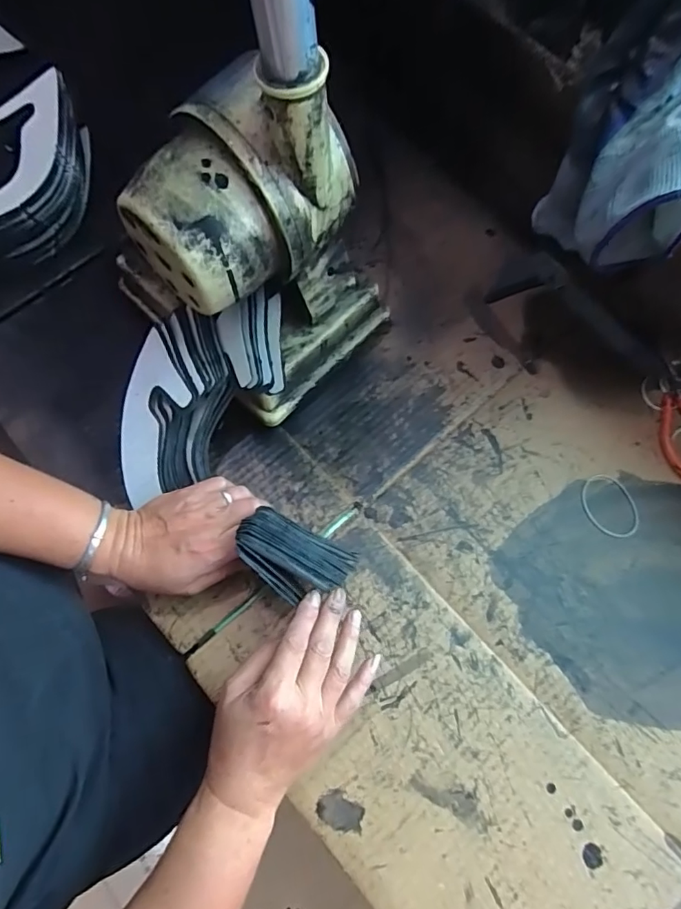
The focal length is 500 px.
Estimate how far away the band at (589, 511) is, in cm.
45.7
